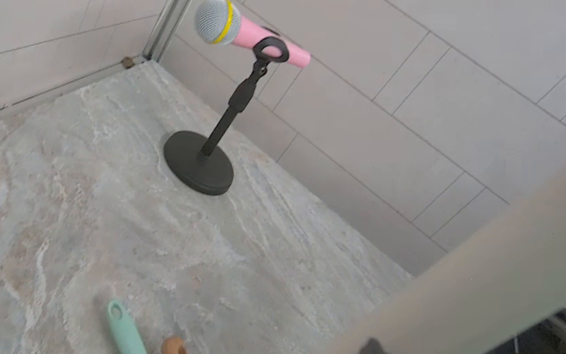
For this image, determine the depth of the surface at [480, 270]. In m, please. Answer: Maybe 0.105 m.
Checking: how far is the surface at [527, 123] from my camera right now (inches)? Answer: Roughly 29.8 in.
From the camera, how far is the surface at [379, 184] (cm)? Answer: 85.2 cm from the camera.
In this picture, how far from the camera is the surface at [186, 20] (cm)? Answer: I'd say 79.3 cm.
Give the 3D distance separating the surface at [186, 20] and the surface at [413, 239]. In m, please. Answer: Estimated: 0.538 m.
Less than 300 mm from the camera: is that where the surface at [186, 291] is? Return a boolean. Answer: false
